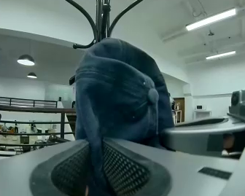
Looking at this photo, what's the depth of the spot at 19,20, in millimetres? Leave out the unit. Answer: 950
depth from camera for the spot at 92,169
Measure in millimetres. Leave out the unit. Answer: 101
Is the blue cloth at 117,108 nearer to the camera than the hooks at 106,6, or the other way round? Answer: blue cloth
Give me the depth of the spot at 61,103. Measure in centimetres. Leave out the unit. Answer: 576.5
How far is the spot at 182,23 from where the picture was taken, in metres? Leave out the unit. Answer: 2.843
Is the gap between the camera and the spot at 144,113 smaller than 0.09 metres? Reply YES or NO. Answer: NO
